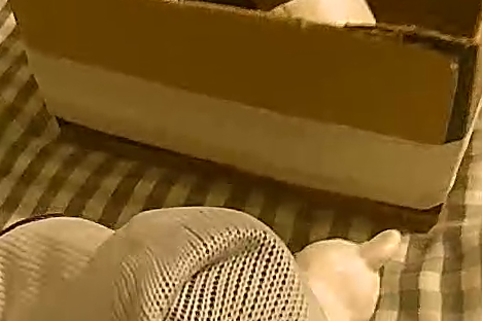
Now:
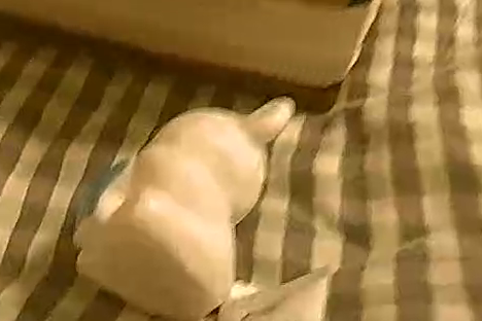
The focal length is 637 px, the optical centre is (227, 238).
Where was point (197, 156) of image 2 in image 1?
[323, 280]
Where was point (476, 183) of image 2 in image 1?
out of view
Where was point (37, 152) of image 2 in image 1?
hidden
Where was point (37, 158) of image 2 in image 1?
hidden
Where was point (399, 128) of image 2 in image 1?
out of view
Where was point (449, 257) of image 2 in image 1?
out of view
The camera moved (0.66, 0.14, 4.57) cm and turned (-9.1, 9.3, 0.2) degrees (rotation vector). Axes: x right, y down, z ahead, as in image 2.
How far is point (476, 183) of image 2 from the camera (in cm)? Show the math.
In image 1: out of view, so can't triangulate
Estimated depth ~ 19.6 cm
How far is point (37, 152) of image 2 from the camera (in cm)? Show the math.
In image 1: hidden, so can't triangulate
Estimated depth ~ 22.6 cm
